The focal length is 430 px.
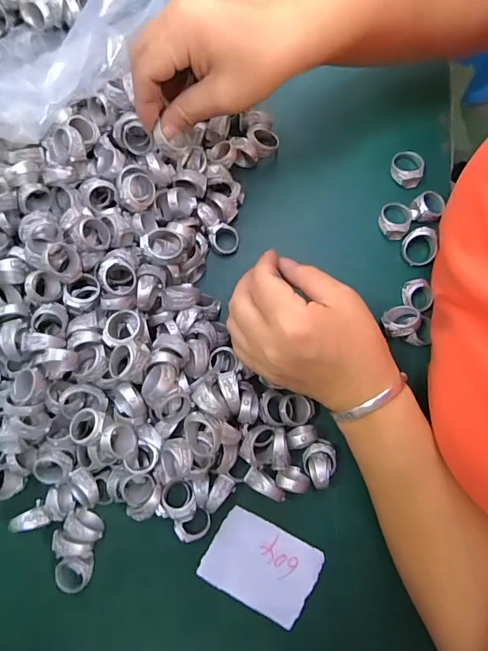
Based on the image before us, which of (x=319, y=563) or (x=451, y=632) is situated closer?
(x=451, y=632)

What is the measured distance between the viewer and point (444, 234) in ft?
0.928

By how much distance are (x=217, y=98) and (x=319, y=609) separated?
382 mm

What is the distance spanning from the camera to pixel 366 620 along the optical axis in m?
0.342

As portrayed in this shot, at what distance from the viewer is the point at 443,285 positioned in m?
0.282

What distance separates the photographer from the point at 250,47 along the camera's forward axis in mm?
261

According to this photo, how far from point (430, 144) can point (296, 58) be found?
0.511 ft

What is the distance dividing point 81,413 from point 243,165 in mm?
237

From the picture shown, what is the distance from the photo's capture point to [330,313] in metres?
0.265

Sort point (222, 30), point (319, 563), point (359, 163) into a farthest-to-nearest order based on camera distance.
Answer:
point (359, 163)
point (319, 563)
point (222, 30)

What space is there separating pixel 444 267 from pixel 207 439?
197 millimetres

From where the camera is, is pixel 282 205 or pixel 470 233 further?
pixel 282 205

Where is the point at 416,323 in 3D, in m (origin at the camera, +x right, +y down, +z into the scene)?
(0.130, -0.002, 0.324)

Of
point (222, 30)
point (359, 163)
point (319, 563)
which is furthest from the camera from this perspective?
point (359, 163)

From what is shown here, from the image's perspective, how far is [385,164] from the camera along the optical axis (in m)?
0.368

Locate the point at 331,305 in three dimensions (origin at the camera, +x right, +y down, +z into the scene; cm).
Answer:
(5.5, -1.2, 27.1)

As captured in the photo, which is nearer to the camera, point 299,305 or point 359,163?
point 299,305

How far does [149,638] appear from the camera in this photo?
12.20 inches

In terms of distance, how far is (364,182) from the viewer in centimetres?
37.0

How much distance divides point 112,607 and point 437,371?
0.285 metres

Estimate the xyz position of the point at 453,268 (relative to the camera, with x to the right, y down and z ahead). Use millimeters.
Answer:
(133, -36, 273)

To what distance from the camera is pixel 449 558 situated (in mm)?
256
